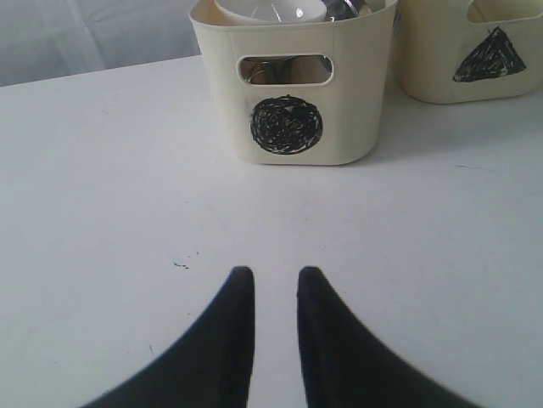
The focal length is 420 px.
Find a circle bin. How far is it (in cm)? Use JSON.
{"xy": [294, 122], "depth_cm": 39.5}
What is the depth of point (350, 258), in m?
0.338
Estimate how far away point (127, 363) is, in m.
0.287
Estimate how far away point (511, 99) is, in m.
0.505
